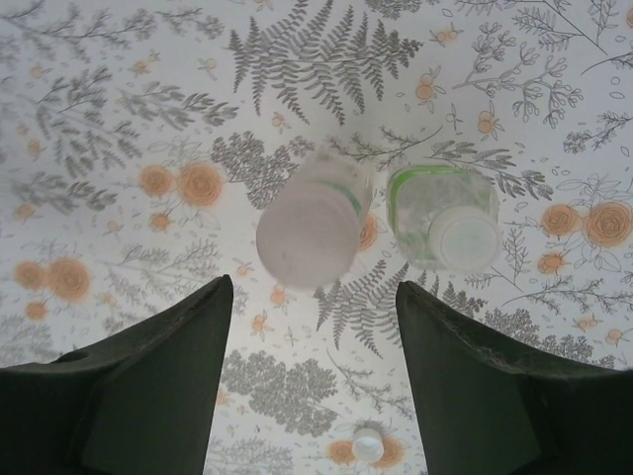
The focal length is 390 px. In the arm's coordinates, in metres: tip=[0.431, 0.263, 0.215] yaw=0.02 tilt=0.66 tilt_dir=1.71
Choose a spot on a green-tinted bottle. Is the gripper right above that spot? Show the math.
Green-tinted bottle: at (442, 218)
Spot straight below the gripper: (314, 283)
Offset right in the picture ~ 0.057 m
Offset up in the picture ~ 0.019 m
Picture right, in the arm's axes = (cos(yaw), sin(yaw)) = (cos(0.02), sin(0.02)) = (1.000, 0.020)
Picture up, in the arm's axes = (-sin(yaw), cos(yaw)) = (-0.020, 1.000)
Move = offset right * picture right + offset up * picture up = 0.057 * (1.000, 0.020) + 0.019 * (-0.020, 1.000) = (0.057, 0.020) m
Target = tip + move = (0.431, 0.263) + (0.057, 0.020) = (0.488, 0.283) m
Length of the move = sqrt(0.057**2 + 0.020**2) = 0.060 m
Lined up (within 0.02 m)? 0.060 >= 0.02, so no
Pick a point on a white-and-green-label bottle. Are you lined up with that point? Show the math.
White-and-green-label bottle: at (307, 233)
Spot straight below the gripper: (314, 283)
Offset right in the picture ~ -0.003 m
Offset up in the picture ~ 0.020 m
Picture right, in the arm's axes = (cos(yaw), sin(yaw)) = (cos(0.02), sin(0.02)) = (1.000, 0.020)
Picture up, in the arm's axes = (-sin(yaw), cos(yaw)) = (-0.020, 1.000)
Move = offset right * picture right + offset up * picture up = -0.003 * (1.000, 0.020) + 0.020 * (-0.020, 1.000) = (-0.003, 0.020) m
Target = tip + move = (0.431, 0.263) + (-0.003, 0.020) = (0.428, 0.283) m
Length of the move = sqrt((-0.003)**2 + 0.020**2) = 0.02022 m
Lined up (within 0.02 m)? 0.02022 >= 0.02, so no
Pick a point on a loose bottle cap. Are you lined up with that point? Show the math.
Loose bottle cap: at (367, 447)
Spot straight below the gripper: (314, 283)
Offset right in the picture ~ 0.032 m
Offset up in the picture ~ -0.236 m
Picture right, in the arm's axes = (cos(yaw), sin(yaw)) = (cos(0.02), sin(0.02)) = (1.000, 0.020)
Picture up, in the arm's axes = (-sin(yaw), cos(yaw)) = (-0.020, 1.000)
Move = offset right * picture right + offset up * picture up = 0.032 * (1.000, 0.020) + (-0.236) * (-0.020, 1.000) = (0.037, -0.235) m
Target = tip + move = (0.431, 0.263) + (0.037, -0.235) = (0.468, 0.028) m
Length of the move = sqrt(0.037**2 + (-0.235)**2) = 0.238 m
Lined up (within 0.02 m)? 0.238 >= 0.02, so no
